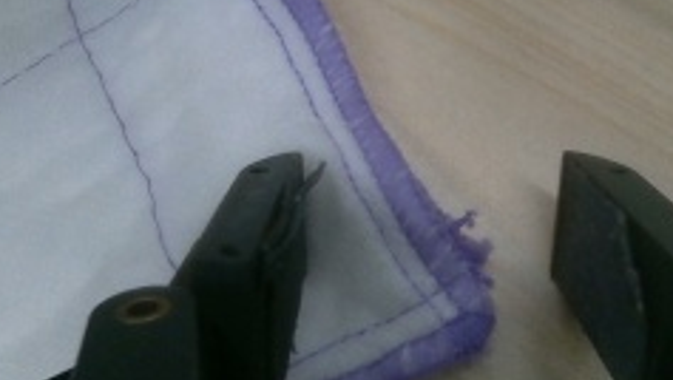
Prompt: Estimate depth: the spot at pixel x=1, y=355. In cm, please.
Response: 10.1 cm.

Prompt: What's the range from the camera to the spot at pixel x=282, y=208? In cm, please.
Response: 8.1 cm.

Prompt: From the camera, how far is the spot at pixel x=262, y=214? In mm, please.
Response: 77 mm.

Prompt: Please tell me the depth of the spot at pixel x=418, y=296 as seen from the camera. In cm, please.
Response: 10.7 cm.

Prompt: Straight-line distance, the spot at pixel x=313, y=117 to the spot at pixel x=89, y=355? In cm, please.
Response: 5.4 cm.

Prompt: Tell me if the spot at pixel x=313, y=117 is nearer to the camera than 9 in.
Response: Yep.

